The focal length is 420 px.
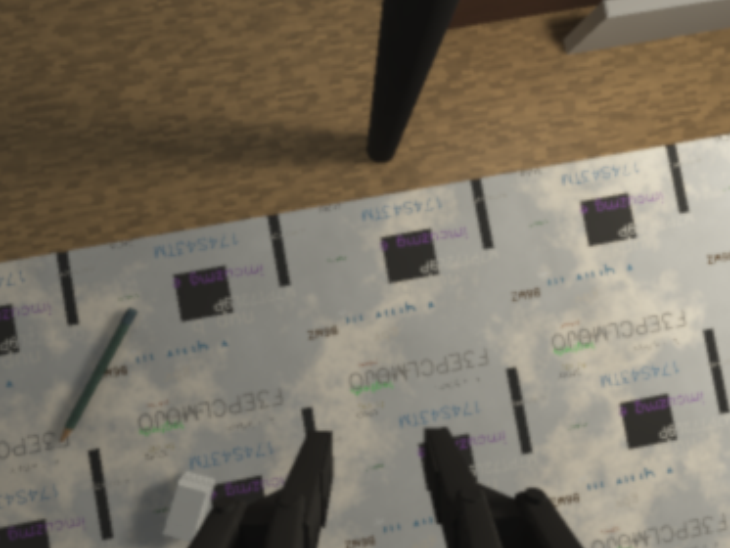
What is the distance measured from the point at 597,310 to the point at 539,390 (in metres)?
0.103

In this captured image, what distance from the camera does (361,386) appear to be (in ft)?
1.448

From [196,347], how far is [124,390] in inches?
3.22

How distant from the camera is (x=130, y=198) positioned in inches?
48.92

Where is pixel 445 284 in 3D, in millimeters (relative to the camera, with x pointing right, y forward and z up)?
(83, 437, -9)

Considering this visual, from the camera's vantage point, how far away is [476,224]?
1.422ft

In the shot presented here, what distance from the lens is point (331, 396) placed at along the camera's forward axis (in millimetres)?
441

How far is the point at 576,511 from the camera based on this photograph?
454mm

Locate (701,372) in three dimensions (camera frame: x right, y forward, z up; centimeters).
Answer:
(35.2, 44.8, -10.1)

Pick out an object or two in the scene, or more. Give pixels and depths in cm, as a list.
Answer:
- block (188, 505): 42.2 cm
- pencil (98, 372): 42.5 cm

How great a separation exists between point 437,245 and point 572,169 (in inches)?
6.45

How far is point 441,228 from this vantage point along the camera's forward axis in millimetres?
433

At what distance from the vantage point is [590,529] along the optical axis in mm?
455

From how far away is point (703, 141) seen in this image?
433 mm
